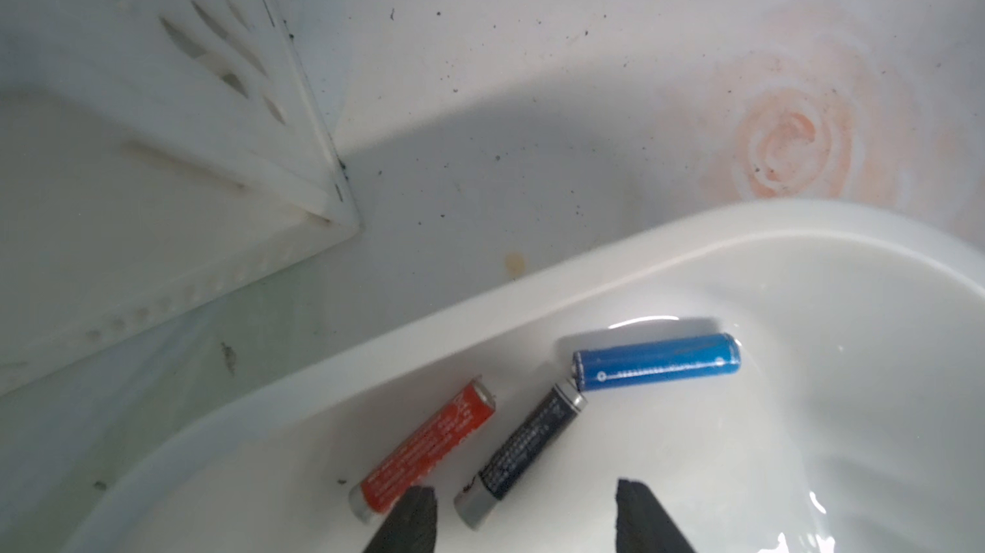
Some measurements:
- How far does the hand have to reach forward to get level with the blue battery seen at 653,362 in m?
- The gripper's remaining advance to be level with the blue battery seen at 653,362 is 0.024 meters.
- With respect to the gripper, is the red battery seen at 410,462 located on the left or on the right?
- The red battery seen at 410,462 lies to the gripper's left.
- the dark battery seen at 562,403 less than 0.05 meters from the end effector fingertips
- yes
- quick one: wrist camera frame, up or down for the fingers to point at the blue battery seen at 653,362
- Judging by the wrist camera, the tool tip reaches alignment with the blue battery seen at 653,362 by moving up.
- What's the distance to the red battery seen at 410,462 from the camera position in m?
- From the lens, the red battery seen at 410,462 is about 0.111 meters away.
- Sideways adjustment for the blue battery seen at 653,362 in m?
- Relative to the jaws, the side-to-side position of the blue battery seen at 653,362 is 0.033 meters to the right.
